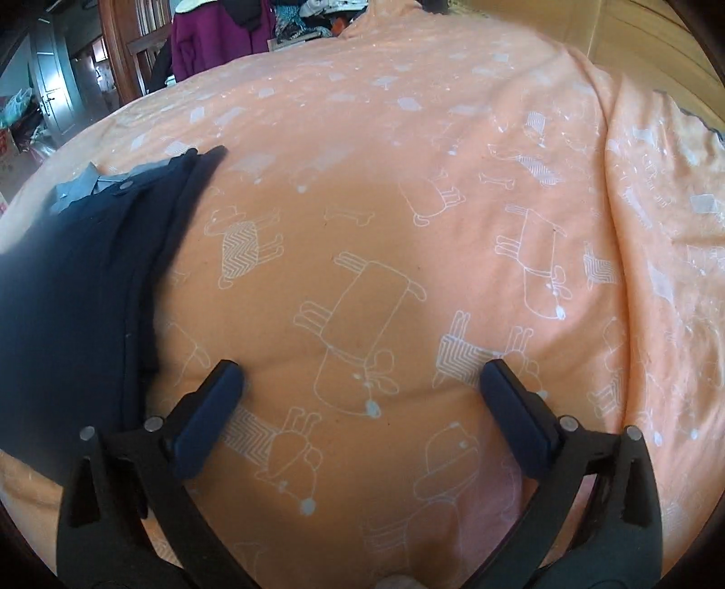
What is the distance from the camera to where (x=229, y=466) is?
89 mm

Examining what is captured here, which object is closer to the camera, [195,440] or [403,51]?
[195,440]

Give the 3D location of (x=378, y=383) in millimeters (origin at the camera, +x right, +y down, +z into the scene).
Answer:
(7, 37, 104)

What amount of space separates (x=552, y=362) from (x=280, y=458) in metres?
0.127

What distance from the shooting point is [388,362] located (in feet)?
0.354

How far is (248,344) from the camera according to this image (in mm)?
114

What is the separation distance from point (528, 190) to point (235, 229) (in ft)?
0.671

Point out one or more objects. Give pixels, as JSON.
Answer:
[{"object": "navy garment", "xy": [76, 281]}, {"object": "door", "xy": [54, 95]}]

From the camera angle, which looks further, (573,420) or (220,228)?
(220,228)

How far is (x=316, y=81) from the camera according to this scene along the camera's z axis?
1.096ft

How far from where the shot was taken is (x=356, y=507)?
0.081 meters

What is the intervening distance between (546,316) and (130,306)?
21.8 centimetres

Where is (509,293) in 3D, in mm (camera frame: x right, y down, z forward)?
(74, 2, 124)

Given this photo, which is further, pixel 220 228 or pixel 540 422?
pixel 220 228

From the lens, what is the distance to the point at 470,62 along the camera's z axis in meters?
0.337

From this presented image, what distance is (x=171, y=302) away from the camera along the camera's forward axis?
0.124m

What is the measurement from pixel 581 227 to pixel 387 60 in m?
0.450

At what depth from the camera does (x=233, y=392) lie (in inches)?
3.67
